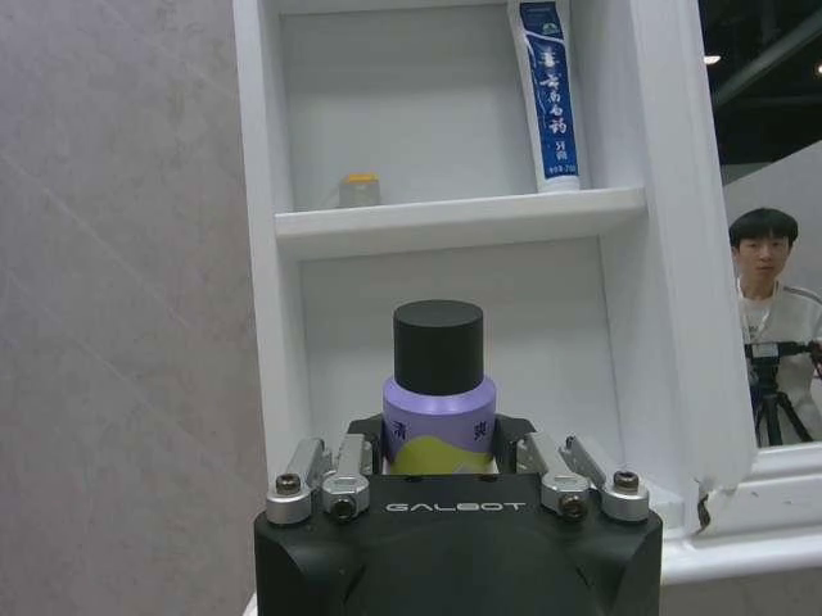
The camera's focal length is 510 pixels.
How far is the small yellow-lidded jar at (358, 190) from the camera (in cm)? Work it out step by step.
True size ≈ 3.2 cm
Opposite edges: (339, 190), (379, 190)
Size in pixels = 379 - 339 = 40 px
Distance from the camera = focal length * true size / size in pixels = 510 * 3.2 / 40 = 40.8 cm
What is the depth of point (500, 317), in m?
0.445
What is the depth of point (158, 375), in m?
0.440
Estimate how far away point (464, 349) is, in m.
0.178
